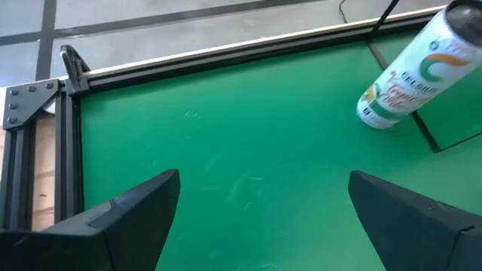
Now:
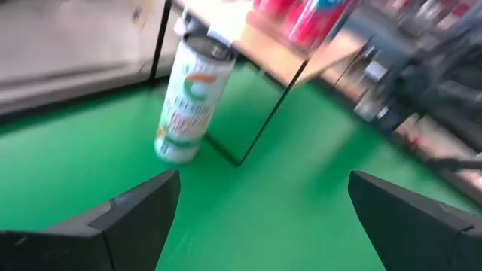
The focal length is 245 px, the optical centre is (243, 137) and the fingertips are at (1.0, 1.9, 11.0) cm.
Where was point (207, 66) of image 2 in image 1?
[465, 49]
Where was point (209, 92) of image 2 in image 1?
[449, 75]
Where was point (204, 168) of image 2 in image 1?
[397, 141]
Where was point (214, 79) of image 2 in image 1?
[464, 63]
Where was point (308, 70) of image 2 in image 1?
out of view
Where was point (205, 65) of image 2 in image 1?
[463, 48]
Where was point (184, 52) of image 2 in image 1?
[441, 27]
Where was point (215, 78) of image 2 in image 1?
[466, 63]
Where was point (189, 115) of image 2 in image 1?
[411, 91]
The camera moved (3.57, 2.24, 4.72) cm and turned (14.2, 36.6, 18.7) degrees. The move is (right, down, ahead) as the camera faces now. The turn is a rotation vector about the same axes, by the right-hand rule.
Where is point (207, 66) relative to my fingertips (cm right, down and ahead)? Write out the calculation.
In image 1: (465, 49)
Lens distortion: small
Without the rotation = (465, 49) rotated by (-14.2, -36.6, -18.7) degrees = (245, 100)
Shift in x = 245 - 207 = 38 px
Pixels from centre = 245 - 243 = 2 px
Depth = (focal length × move right - pixels from centre × move ahead) / shift = (245 × 3.57 - 2 × 4.72) / 38 = (874.65 - 9.44) / 38 = 865.21 / 38 = 22.8 cm
Right of the camera = (x - centre x) × depth / focal length = (207 - 243) × 22.8 / 245 = -3.4 cm
Down from the camera = (y - centre y) × depth / focal length = (66 - 137) × 22.8 / 245 = -6.6 cm
Offset = (right, down, depth) - fingertips = (-3.4, -6.6, 22.8) - (1.0, 1.9, 11.0) = (-4.4, -8.5, 11.8) cm
Between the fingers? no
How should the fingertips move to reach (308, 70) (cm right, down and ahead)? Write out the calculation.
In image 1: out of view, so can't triangulate
Depth ≈ 32.2 cm
Right of the camera = (x - centre x) × depth / focal length = (308 - 243) × 32.2 / 245 = 8.5 cm
Down from the camera = (y - centre y) × depth / focal length = (70 - 137) × 32.2 / 245 = -8.8 cm
Offset = (right, down, depth) - fingertips = (8.5, -8.8, 32.2) - (1.0, 1.9, 11.0) = (7.5, -10.7, 21.2) cm
Between the fingers? no
